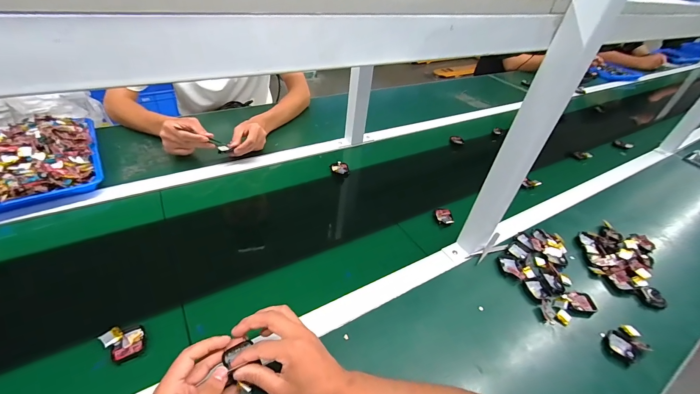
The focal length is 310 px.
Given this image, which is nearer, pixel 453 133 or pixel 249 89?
pixel 453 133

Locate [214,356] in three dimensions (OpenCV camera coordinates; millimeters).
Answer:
(-155, 182, 353)

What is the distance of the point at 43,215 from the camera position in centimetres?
56.5

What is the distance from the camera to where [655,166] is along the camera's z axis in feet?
2.617

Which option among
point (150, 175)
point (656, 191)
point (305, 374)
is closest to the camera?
point (305, 374)

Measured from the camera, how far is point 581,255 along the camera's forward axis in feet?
1.948

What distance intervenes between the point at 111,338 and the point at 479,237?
0.586m

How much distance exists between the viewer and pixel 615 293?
1.773 feet

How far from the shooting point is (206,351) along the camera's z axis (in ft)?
1.121

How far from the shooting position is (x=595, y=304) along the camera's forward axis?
50.9 cm

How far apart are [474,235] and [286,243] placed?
90.6 centimetres

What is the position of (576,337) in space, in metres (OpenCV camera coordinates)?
(0.341, 0.211, 0.466)

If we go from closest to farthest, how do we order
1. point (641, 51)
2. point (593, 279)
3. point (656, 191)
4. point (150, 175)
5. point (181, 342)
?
point (181, 342), point (593, 279), point (150, 175), point (656, 191), point (641, 51)

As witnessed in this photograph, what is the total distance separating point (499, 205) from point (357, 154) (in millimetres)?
471

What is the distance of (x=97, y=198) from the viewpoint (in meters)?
0.623

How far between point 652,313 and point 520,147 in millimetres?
372

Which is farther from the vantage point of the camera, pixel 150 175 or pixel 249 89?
pixel 249 89

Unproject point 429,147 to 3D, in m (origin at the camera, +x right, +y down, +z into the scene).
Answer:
(0.246, -0.152, 0.953)

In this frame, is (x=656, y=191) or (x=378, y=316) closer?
(x=378, y=316)

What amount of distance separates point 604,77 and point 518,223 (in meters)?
0.777

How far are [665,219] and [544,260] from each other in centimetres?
37.6

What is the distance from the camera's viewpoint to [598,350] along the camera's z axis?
45.7 cm

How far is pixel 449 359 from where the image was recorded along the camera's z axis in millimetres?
433
